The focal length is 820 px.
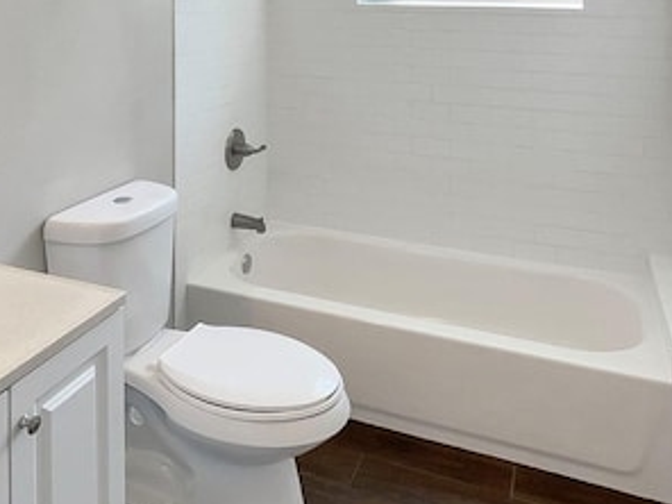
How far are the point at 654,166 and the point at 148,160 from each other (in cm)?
181

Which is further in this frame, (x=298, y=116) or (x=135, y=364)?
(x=298, y=116)

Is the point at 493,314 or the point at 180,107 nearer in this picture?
the point at 180,107

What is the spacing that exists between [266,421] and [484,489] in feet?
2.86

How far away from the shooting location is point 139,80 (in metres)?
2.38

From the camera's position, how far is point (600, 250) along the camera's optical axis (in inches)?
126

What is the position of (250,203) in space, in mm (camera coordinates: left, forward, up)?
(360, 3381, 205)

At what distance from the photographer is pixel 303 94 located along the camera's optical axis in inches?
135

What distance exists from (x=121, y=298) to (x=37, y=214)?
59cm

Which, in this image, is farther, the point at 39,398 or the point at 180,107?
the point at 180,107

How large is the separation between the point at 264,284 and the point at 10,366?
2.13 m

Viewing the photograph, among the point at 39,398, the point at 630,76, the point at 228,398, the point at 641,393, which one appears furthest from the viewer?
the point at 630,76

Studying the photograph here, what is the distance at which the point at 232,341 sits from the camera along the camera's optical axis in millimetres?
2173

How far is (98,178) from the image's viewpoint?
2209 millimetres

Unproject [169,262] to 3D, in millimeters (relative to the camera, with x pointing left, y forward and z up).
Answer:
(468, 2252, -28)

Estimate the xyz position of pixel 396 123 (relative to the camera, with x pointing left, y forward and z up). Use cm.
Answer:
(-24, 335, 52)

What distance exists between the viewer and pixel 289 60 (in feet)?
11.2

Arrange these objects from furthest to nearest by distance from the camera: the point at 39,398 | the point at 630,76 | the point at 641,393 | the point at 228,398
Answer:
the point at 630,76 > the point at 641,393 > the point at 228,398 > the point at 39,398

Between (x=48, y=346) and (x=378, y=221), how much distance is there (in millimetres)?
2267

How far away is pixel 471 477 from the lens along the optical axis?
8.28 ft

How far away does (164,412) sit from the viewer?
201 cm

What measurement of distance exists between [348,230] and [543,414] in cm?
124

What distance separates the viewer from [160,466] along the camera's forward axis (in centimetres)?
220
